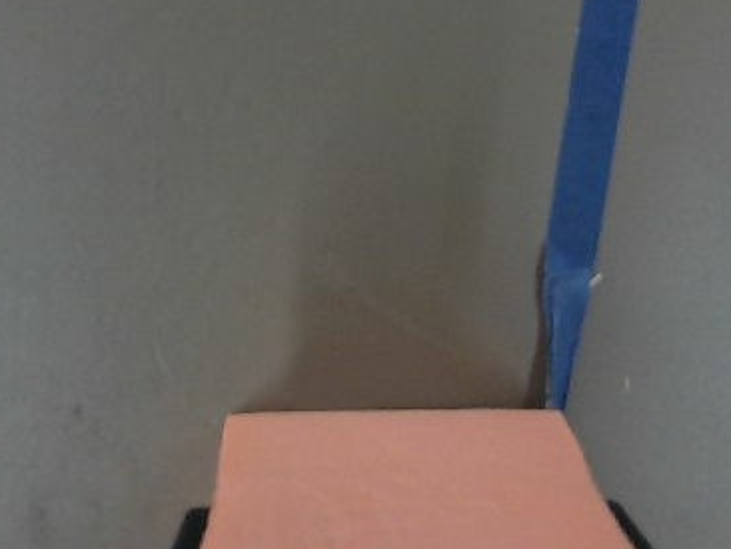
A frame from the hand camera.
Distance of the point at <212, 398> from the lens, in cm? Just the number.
17.1
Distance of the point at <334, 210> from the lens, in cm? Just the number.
16.4
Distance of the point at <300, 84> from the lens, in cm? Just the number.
15.8
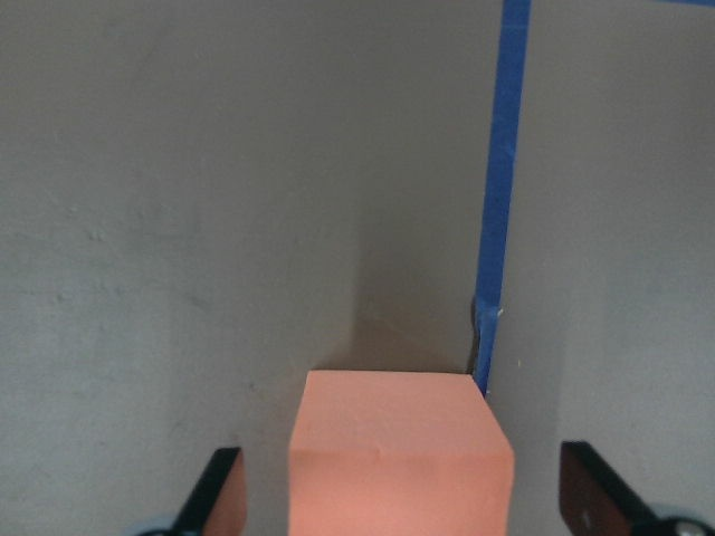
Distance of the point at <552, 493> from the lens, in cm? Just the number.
20.8
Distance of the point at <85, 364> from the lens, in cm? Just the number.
19.1
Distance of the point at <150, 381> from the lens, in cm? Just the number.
19.3
